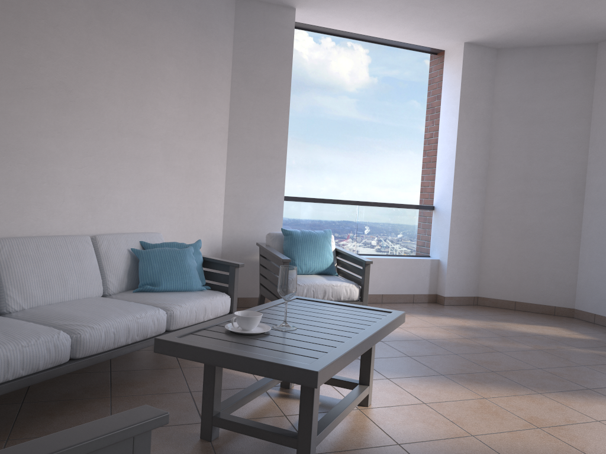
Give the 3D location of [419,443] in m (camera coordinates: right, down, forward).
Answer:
(0.52, 0.97, 2.36)

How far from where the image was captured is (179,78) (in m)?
4.19

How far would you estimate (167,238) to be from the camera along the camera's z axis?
13.8 feet

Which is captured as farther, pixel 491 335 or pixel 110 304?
pixel 491 335

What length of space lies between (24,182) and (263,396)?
182 centimetres

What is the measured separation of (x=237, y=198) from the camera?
4.96 m

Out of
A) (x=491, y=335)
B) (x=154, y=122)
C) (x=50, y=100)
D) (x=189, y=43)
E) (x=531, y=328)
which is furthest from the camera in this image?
(x=531, y=328)

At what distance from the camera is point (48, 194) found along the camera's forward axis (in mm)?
3173

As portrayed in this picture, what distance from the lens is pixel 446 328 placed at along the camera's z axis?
470 cm

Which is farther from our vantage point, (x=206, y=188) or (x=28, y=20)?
(x=206, y=188)

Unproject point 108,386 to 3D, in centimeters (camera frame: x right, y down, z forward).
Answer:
(-104, 85, 280)

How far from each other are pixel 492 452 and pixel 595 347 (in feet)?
8.44

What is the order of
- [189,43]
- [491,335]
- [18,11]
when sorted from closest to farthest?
[18,11] → [189,43] → [491,335]

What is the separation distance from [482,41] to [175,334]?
4925 millimetres

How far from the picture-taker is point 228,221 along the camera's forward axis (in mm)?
4942

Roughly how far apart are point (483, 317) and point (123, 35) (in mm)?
4150

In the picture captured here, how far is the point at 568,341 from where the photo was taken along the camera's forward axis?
4513 mm

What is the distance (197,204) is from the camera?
179 inches

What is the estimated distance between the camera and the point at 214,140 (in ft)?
15.4

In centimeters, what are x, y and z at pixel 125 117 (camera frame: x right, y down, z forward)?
(-125, -77, 369)

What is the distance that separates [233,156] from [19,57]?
7.26 feet

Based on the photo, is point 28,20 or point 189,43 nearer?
point 28,20

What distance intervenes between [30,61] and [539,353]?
13.2 ft
